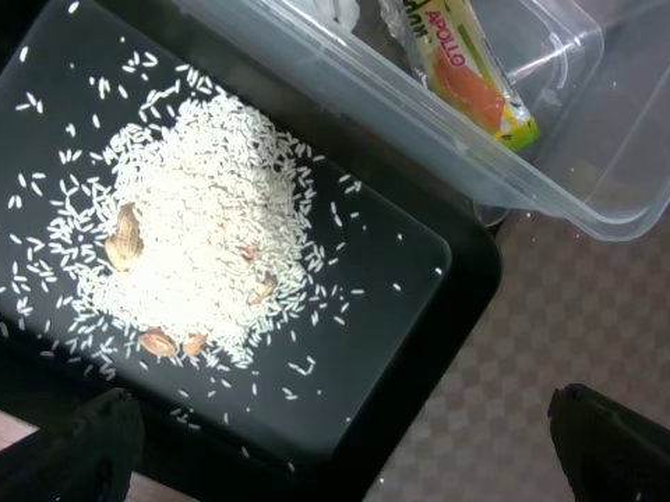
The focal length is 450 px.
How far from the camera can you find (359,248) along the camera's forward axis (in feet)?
0.843

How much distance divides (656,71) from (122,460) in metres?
0.256

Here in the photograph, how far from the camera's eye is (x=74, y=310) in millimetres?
236

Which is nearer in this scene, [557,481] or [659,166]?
[659,166]

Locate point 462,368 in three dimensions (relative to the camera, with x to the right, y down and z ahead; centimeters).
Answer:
(7.8, 7.2, 27.6)

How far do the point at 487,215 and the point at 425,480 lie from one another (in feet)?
0.551

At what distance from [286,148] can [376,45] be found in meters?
0.069

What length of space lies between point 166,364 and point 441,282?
161 mm

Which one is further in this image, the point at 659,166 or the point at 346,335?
the point at 346,335

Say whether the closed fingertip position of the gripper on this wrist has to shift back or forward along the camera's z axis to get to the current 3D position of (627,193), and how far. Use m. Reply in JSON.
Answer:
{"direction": "forward", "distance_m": 0.082}

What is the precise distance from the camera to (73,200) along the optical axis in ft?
0.755

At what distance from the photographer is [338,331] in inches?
10.23

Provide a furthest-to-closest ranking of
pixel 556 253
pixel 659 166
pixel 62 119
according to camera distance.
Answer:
1. pixel 556 253
2. pixel 62 119
3. pixel 659 166

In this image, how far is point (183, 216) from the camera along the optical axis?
0.238 m

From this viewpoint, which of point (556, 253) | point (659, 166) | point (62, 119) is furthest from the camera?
point (556, 253)

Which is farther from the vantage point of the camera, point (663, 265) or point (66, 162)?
point (663, 265)

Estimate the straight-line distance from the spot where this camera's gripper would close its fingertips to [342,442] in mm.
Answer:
189

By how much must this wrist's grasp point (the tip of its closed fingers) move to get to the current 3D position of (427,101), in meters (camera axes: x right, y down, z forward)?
(0.030, -0.083, 0.053)

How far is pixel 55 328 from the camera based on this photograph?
0.235 m

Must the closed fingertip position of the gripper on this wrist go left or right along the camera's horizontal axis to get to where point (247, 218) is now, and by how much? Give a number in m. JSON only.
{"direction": "left", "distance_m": 0.047}

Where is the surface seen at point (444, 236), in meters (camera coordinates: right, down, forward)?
(0.063, -0.008, 0.261)

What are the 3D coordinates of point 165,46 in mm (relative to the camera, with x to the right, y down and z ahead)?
(-85, -103, 229)

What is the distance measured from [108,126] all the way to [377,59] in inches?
6.06

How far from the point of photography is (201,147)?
0.237m

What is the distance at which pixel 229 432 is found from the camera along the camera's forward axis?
256 millimetres

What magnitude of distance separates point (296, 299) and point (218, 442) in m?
0.092

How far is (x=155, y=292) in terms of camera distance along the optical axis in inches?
9.46
